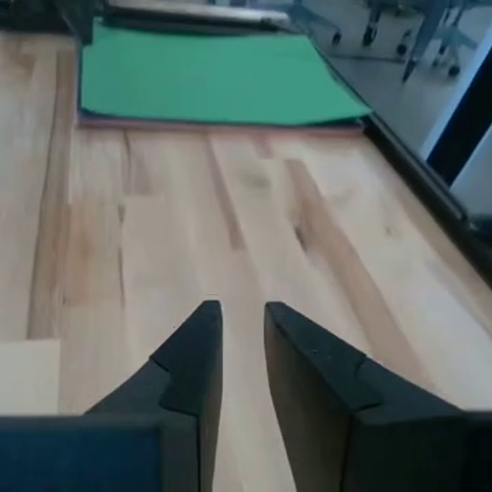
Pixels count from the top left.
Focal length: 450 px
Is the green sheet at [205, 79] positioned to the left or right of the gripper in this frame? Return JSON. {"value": "left"}
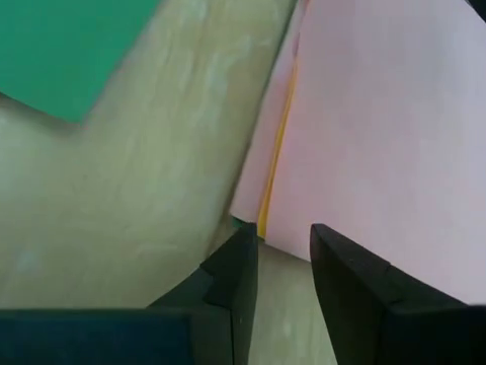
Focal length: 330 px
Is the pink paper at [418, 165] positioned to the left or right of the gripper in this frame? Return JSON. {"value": "right"}
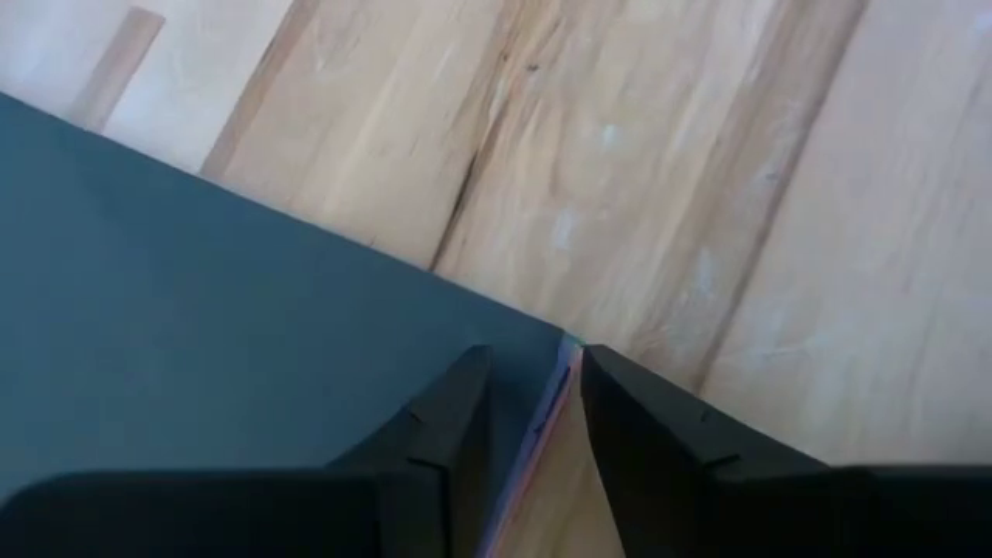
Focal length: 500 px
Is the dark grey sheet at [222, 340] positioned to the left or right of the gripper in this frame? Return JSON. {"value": "left"}
